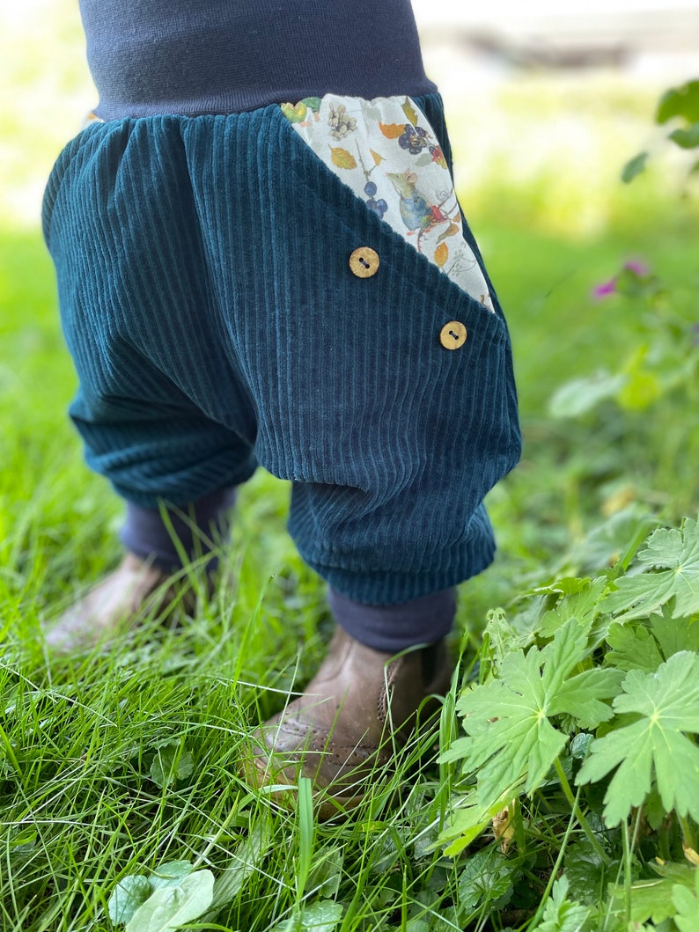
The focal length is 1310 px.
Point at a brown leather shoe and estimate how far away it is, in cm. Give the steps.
Pixel: (349, 721)
Edge pixels: (257, 786), (444, 644)
Size in the image = sqrt((444 - 257)**2 + (786 - 644)**2) = 235 px
True size ~ 12.2 cm
Depth = focal length * true size / size in the image = 1310 * 12.2 / 235 = 68.0 cm
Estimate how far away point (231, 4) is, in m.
0.599
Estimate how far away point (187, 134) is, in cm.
60.3
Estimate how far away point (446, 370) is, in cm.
63.1
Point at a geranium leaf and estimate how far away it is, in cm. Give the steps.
Pixel: (529, 711)
Edge pixels: (479, 801), (587, 648)
Size in the image = sqrt((587 - 479)**2 + (801 - 648)**2) = 187 px
True size ~ 8.0 cm
Depth = focal length * true size / size in the image = 1310 * 8.0 / 187 = 56.0 cm
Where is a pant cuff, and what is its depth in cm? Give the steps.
Pixel: (396, 620)
Edge pixels: (336, 620), (453, 619)
Size in the image = sqrt((453 - 336)**2 + (620 - 619)**2) = 117 px
True size ~ 6.3 cm
Depth = focal length * true size / size in the image = 1310 * 6.3 / 117 = 70.5 cm
